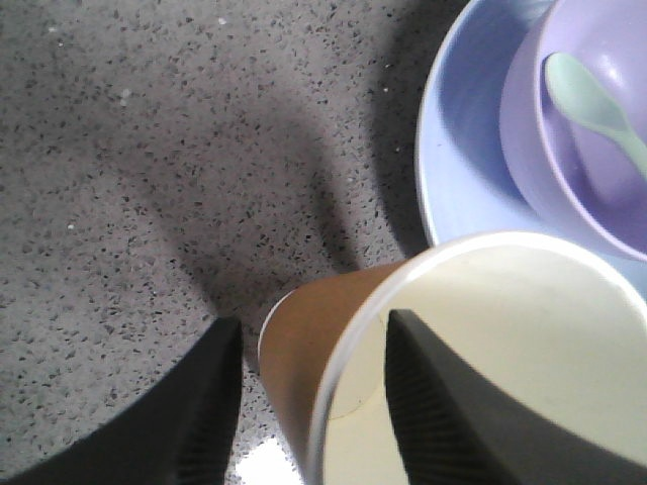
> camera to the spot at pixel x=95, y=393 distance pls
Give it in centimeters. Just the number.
19.1
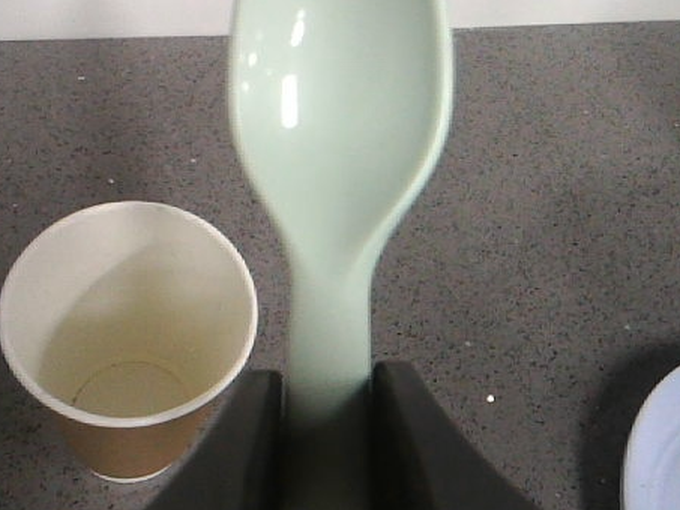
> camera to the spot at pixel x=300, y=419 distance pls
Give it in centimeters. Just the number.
10.6
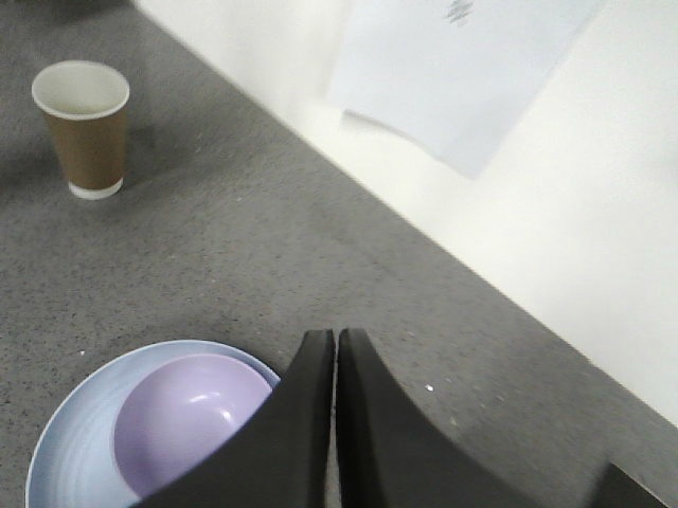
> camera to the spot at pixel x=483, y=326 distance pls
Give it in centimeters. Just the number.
62.9
